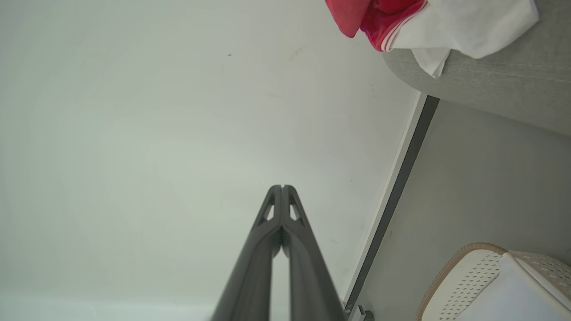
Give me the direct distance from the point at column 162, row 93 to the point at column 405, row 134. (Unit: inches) 27.9 inches.
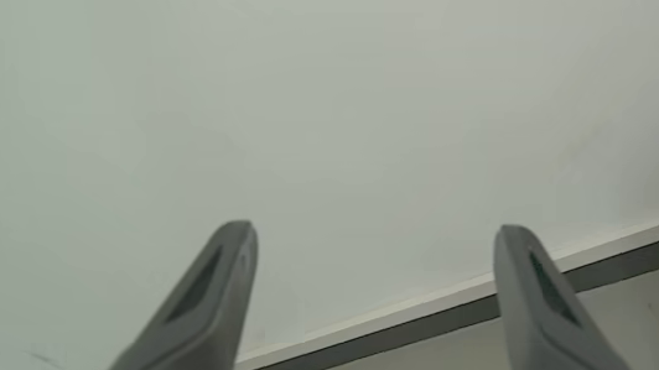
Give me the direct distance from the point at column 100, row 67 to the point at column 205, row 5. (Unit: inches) 5.7 inches.
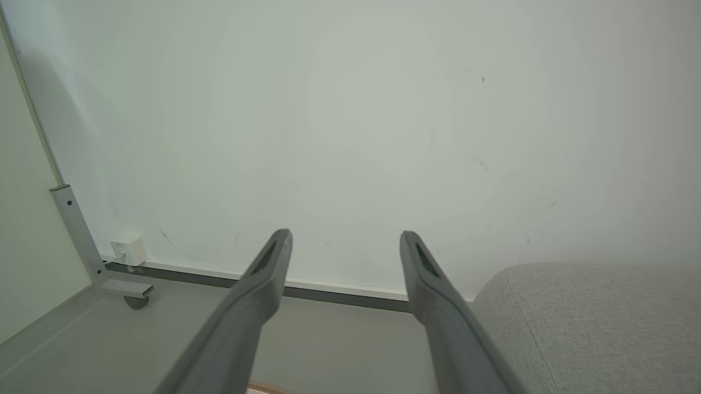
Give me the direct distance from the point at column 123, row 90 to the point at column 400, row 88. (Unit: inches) 28.0 inches.
